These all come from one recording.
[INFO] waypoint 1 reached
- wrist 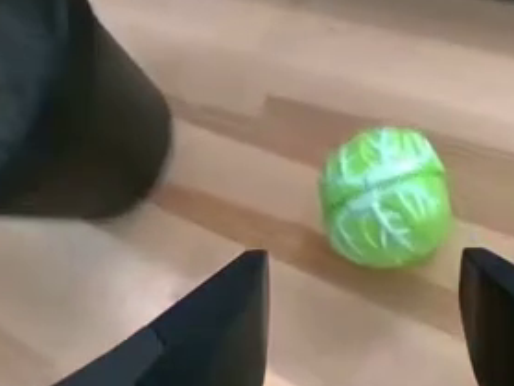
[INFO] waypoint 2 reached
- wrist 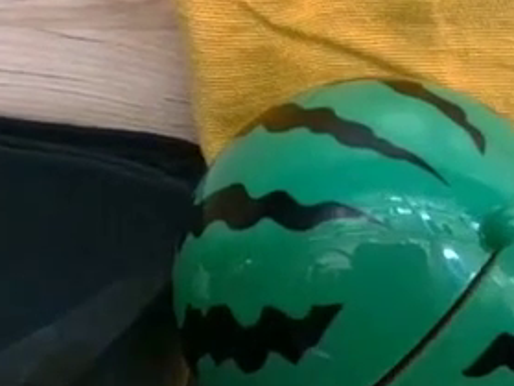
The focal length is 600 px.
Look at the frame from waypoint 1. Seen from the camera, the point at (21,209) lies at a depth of 24.7 centimeters.
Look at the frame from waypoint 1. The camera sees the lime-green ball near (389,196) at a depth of 20.9 centimeters.
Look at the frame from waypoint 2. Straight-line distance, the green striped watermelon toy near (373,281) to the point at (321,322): 0.7 centimeters.
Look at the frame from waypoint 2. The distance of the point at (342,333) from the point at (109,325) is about 3.0 centimeters.
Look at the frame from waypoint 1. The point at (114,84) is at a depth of 25.5 centimeters.
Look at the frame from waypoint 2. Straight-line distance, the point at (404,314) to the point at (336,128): 2.3 centimeters.
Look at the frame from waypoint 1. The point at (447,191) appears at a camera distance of 21.9 centimeters.
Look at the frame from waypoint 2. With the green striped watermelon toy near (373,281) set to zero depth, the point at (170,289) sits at 2.6 centimeters.
